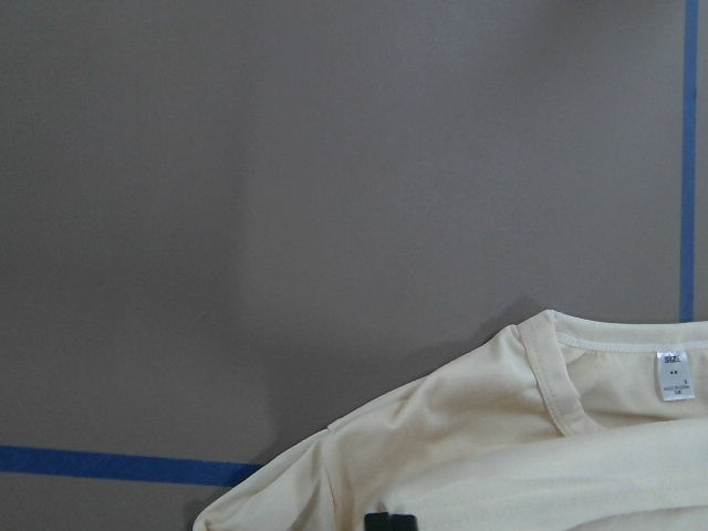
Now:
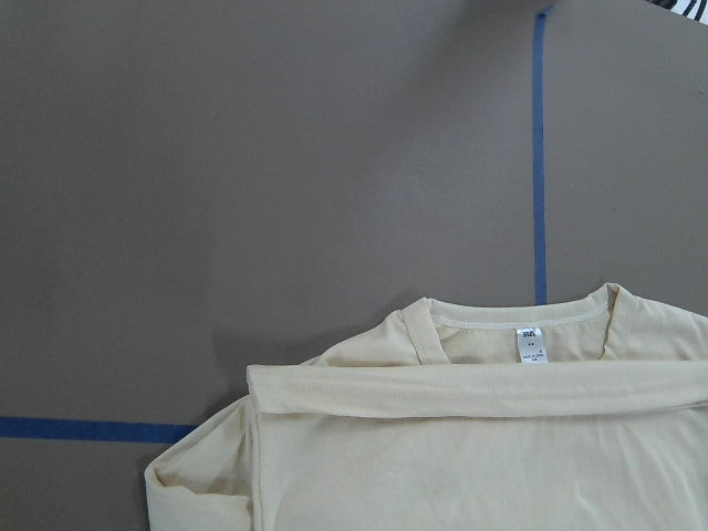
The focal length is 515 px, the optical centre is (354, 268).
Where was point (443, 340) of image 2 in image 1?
[568, 364]
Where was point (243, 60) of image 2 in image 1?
out of view
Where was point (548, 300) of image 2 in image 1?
[695, 313]
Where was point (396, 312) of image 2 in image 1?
[511, 328]
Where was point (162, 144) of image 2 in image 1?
[223, 100]
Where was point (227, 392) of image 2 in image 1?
[298, 424]
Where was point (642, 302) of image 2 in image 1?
out of view
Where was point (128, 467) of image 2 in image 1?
[174, 515]
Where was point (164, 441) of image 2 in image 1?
[218, 484]
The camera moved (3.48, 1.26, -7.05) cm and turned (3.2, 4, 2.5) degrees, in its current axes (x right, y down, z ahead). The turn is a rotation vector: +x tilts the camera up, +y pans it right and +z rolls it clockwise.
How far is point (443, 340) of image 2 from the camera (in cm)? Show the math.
Match in image 1: (568, 364)
Lens distortion: small
Without the rotation = (568, 364) rotated by (-3.2, -4, -2.5) degrees = (534, 383)
Shift in x = 534 − 443 = 91 px
Pixels from centre = 534 − 354 = 180 px
Depth = (focal length × move right − pixels from centre × move ahead) ÷ shift = (515 × 3.48 − 180 × (-7.05)) ÷ 91 = (1792.2 − (-1269)) ÷ 91 = 3061.2 ÷ 91 = 33.6 cm
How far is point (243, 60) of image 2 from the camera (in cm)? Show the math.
Match in image 1: out of view, so can't triangulate
Depth ≈ 33.5 cm
